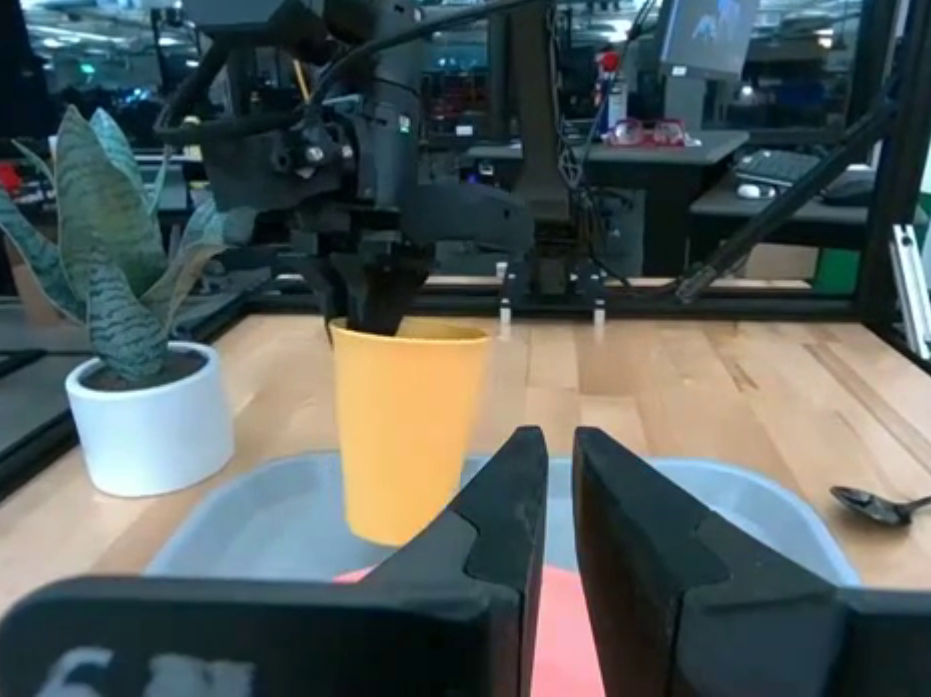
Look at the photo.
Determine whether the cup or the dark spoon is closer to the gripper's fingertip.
the cup

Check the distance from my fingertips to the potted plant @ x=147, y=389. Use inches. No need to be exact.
16 inches

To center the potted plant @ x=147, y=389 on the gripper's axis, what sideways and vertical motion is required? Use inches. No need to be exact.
10 inches left / 5 inches down

